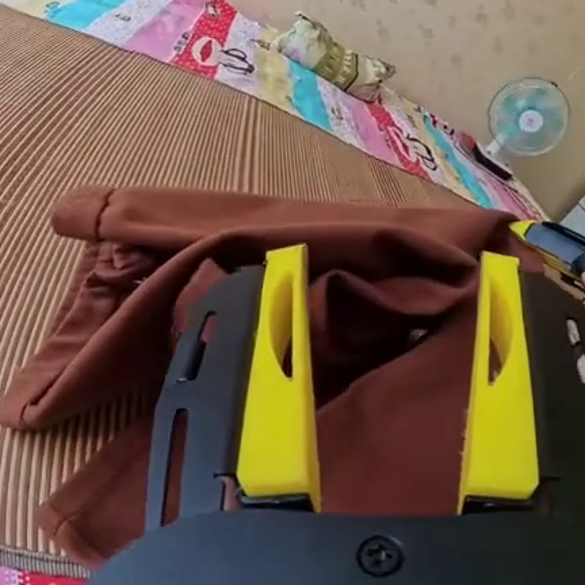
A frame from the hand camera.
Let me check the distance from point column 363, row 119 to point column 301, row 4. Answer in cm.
~60.7cm
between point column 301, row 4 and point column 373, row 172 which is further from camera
I think point column 301, row 4.
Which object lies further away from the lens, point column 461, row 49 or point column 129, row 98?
Point column 461, row 49 is deeper.
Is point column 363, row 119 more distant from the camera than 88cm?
yes
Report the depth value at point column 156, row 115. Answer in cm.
The depth is 62.7cm.
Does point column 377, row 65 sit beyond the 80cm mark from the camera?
yes
